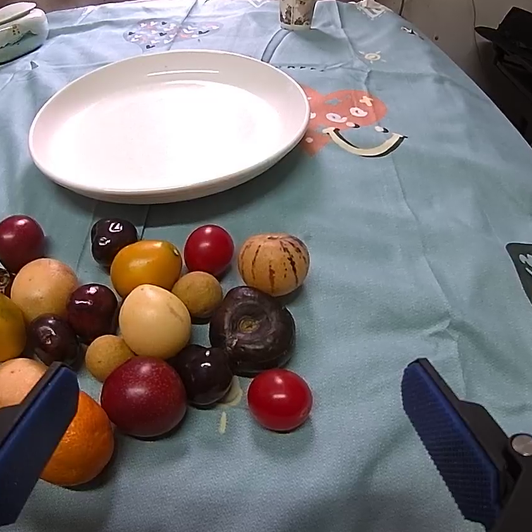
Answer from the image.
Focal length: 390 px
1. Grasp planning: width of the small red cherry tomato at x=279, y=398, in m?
0.030 meters
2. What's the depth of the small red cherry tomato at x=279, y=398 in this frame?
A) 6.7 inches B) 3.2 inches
A) 6.7 inches
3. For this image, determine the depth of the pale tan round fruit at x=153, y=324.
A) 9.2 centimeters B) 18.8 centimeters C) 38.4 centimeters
B) 18.8 centimeters
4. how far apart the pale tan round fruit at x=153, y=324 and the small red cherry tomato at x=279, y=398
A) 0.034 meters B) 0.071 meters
B) 0.071 meters
